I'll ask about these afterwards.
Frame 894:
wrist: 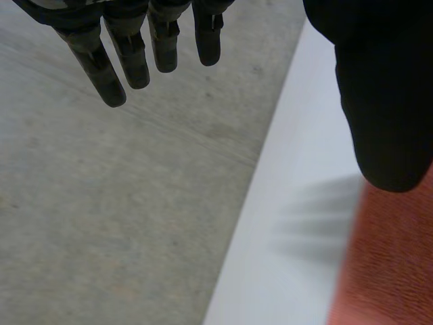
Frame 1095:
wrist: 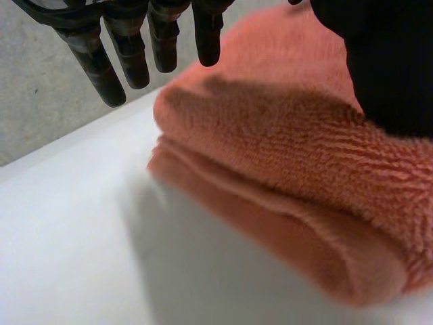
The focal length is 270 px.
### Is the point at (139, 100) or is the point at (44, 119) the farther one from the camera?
point at (139, 100)

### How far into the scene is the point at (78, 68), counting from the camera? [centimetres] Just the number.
54.7

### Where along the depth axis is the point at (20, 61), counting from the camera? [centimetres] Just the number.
50.1

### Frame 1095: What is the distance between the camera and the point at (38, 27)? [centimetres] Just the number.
50.4

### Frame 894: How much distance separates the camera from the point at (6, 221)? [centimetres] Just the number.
43.5

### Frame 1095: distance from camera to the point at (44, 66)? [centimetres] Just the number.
51.9

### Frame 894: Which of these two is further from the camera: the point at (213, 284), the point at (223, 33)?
point at (223, 33)

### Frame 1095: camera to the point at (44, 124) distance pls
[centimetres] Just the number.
53.6

